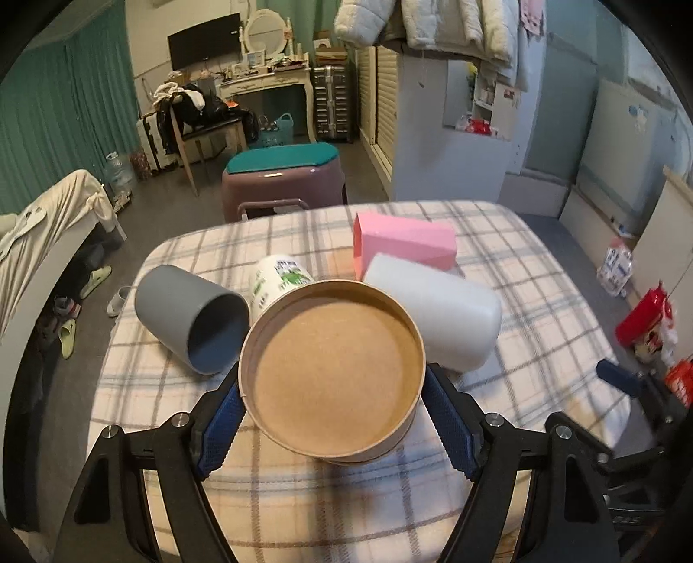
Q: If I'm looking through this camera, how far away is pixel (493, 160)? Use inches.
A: Its depth is about 39.9 inches.
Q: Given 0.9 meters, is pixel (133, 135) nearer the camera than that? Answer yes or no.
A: no
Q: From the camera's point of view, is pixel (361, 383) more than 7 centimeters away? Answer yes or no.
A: yes
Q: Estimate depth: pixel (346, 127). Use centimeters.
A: 188.5 centimeters from the camera.
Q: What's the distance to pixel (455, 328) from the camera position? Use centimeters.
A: 15.9 centimeters from the camera.
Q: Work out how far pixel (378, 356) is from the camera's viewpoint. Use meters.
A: The depth is 0.101 meters.
